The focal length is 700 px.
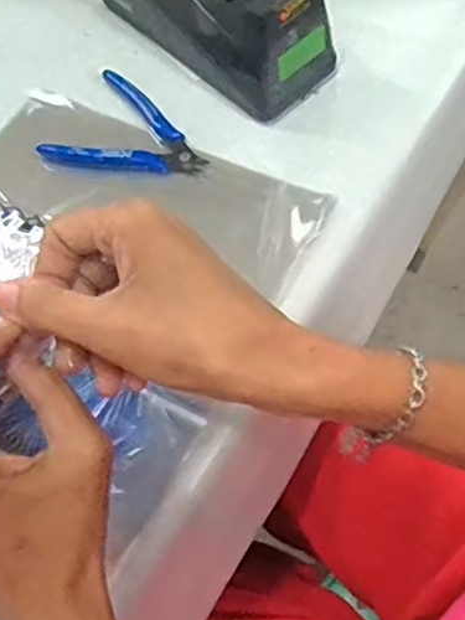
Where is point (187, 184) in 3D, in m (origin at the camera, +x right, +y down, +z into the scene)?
(-0.031, -0.087, 0.484)

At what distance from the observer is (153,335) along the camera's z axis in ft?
0.886

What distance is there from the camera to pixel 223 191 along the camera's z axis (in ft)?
1.578

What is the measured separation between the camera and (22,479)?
0.278 meters

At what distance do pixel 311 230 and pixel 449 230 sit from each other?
91.1 cm

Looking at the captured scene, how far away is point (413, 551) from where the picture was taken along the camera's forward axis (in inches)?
21.94

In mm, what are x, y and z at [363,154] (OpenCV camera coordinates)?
(92, -108, 480)

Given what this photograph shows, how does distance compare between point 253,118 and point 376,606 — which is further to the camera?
point 376,606

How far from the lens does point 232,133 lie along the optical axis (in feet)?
1.640

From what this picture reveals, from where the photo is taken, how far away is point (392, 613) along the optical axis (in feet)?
1.839

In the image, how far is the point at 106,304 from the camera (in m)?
0.284

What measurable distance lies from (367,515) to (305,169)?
0.280 metres

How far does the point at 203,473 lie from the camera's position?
1.322ft

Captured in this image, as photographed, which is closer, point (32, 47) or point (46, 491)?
point (46, 491)

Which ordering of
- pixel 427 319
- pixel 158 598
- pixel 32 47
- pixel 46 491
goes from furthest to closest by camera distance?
pixel 427 319 > pixel 32 47 > pixel 158 598 > pixel 46 491

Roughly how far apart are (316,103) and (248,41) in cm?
7.9

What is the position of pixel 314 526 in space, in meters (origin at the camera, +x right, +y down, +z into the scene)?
(0.067, 0.175, 0.580)

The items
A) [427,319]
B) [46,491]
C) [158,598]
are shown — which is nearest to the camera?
[46,491]

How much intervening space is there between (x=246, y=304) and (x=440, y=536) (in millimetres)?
360

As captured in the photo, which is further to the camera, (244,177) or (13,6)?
(13,6)

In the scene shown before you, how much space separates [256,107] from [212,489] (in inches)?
10.53

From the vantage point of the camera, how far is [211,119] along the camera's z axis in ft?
1.659

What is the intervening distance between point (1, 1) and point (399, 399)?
489 millimetres
